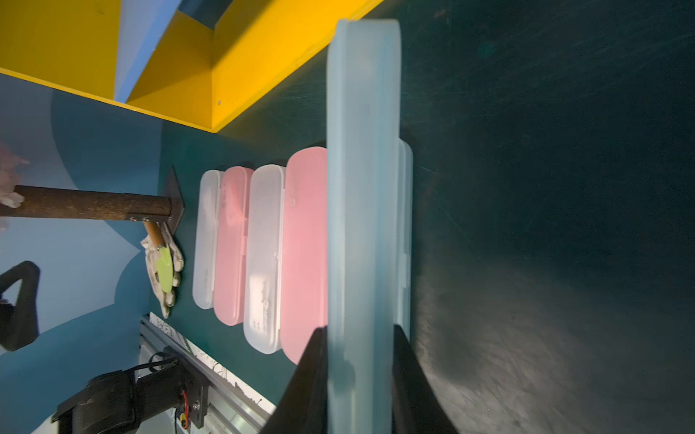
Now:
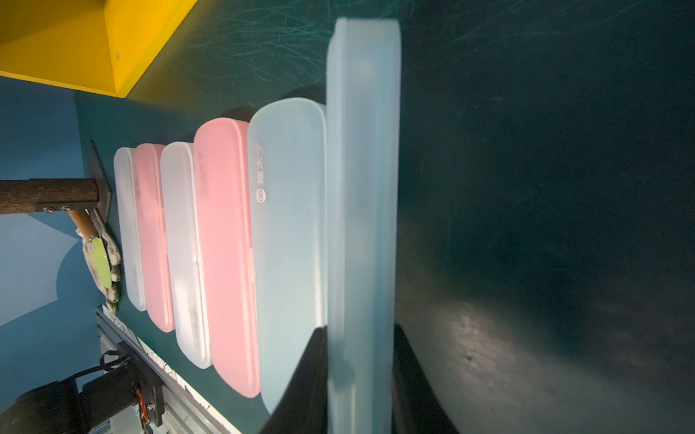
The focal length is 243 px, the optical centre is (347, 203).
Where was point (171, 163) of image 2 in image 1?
[263, 180]
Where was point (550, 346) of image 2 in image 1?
[574, 300]
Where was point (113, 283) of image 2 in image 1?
[173, 288]
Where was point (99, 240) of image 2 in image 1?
[166, 249]
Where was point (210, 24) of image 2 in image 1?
[307, 84]
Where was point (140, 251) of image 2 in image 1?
[214, 254]
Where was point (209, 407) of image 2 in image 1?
[260, 400]
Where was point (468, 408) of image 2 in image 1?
[515, 359]
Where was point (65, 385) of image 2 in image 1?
[127, 375]
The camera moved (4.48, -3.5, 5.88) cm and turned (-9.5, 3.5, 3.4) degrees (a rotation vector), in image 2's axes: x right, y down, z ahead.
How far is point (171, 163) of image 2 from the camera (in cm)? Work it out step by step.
In image 1: (263, 180)
Lens distortion: small
Corrected for the turn = (263, 180) rotated by (9.5, -3.5, -3.4) degrees = (241, 143)
Parallax in x = 241 - 171 = 70 px
Pixels from centre = 241 - 347 = -106 px
Depth = (focal length * move right - pixels from centre * move ahead) / parallax = (243 * 4.48 - (-106) * 5.88) / 70 = (1088.64 - (-623.28)) / 70 = 1711.92 / 70 = 24.5 cm
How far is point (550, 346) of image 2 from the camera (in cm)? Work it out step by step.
In image 1: (574, 300)
Lens distortion: small, but non-square pixels can throw off triangulation
Depth by eye: about 10.2 cm
